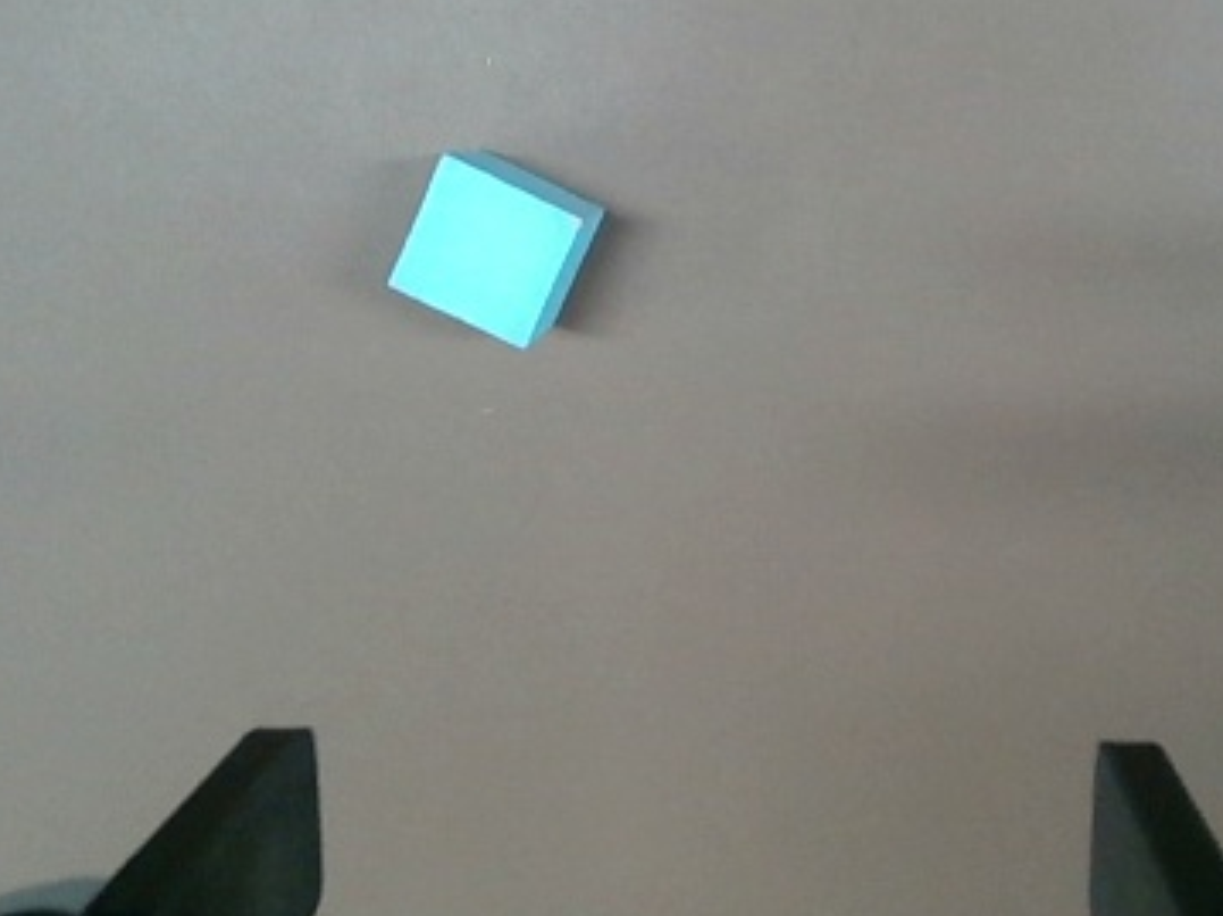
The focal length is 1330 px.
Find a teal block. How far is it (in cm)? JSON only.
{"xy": [495, 246], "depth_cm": 53.2}
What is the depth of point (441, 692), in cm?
62.3
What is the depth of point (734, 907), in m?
0.64
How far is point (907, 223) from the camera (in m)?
0.59
